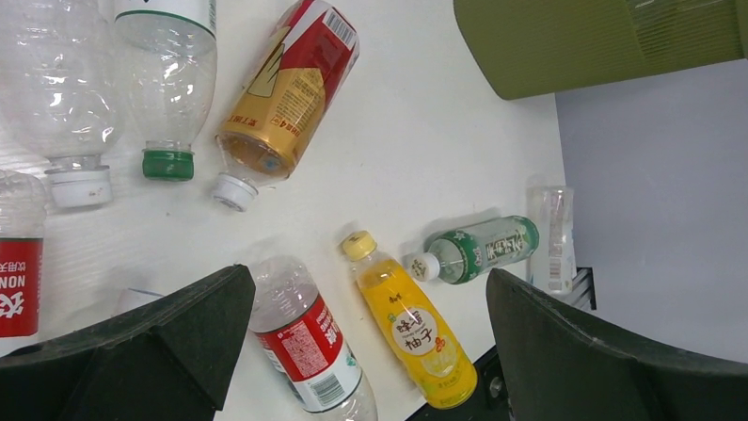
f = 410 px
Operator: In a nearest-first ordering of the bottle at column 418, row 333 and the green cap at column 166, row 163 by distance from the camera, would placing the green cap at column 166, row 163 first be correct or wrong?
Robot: Correct
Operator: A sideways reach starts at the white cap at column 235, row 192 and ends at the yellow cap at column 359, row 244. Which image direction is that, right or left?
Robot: Right
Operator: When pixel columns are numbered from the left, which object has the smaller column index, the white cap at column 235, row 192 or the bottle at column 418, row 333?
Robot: The white cap
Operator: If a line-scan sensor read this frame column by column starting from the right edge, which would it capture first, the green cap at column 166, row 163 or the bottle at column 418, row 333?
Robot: The bottle
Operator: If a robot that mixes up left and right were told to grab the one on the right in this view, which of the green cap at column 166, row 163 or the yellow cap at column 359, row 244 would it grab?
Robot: The green cap
